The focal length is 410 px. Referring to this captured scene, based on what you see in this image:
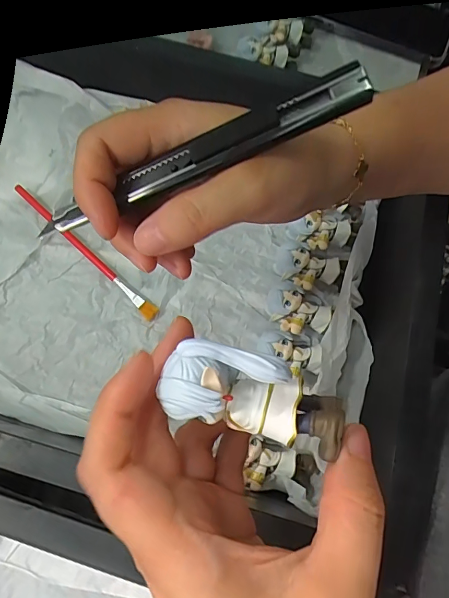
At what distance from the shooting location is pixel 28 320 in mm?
314

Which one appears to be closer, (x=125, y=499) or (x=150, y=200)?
(x=125, y=499)

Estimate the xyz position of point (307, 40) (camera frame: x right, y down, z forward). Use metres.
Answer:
(0.084, -0.263, 0.412)

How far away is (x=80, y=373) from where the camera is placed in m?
0.30

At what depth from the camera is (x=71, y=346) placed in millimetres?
312

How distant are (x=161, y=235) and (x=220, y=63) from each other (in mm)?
205

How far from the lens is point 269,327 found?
32.2cm

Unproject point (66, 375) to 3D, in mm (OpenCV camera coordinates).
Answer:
(-118, 57, 302)

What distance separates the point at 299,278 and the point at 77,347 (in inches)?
7.13

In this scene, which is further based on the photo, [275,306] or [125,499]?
[275,306]

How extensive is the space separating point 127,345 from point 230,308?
86 millimetres

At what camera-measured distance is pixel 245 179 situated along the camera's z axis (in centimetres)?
15.2

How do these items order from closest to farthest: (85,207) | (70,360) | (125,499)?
(125,499) < (85,207) < (70,360)

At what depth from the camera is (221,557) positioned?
0.12 meters

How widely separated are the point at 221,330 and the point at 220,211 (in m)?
0.18

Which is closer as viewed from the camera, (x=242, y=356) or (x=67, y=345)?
(x=242, y=356)

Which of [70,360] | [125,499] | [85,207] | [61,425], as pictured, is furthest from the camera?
[70,360]

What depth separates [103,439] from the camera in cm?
12.1

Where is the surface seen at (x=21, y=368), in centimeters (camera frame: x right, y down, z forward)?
(-15.1, 5.1, 30.1)

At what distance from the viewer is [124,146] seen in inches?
6.20

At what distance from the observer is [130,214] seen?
16.8cm

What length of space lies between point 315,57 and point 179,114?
0.34 meters

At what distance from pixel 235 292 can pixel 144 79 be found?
0.19 meters
